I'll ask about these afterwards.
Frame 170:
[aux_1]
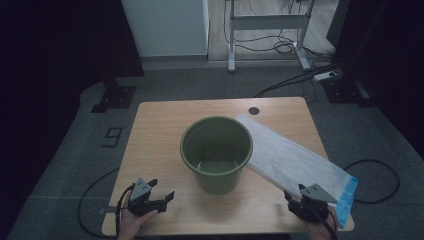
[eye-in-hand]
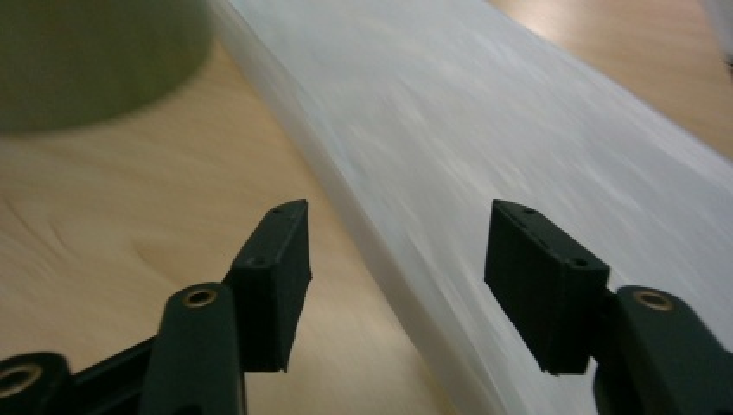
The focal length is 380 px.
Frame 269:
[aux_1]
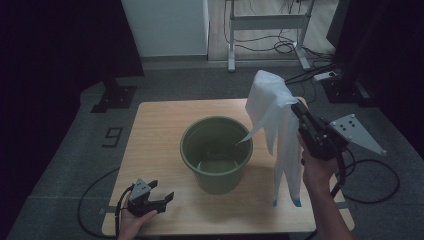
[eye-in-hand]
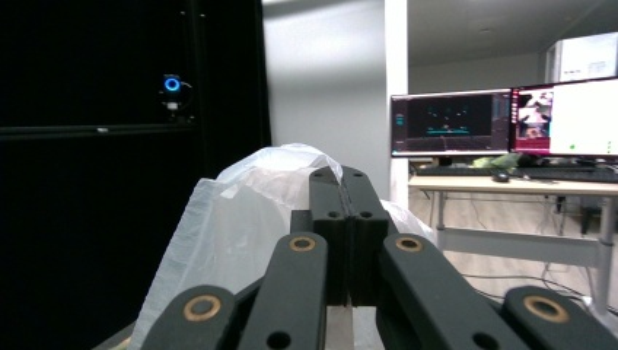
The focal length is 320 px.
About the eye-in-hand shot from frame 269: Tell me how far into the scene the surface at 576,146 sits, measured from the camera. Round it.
1.47 metres.
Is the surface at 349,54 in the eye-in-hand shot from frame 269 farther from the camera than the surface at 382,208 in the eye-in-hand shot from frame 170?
Yes.
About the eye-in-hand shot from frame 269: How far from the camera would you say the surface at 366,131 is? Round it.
1.80 metres.
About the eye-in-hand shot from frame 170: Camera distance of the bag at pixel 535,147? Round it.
0.21 metres.
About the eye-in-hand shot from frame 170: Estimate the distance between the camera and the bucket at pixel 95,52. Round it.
0.18 metres.
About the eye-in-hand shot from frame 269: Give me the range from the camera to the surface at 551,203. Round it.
3.39 metres.
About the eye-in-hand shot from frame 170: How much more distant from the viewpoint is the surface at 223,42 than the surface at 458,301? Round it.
0.10 metres.
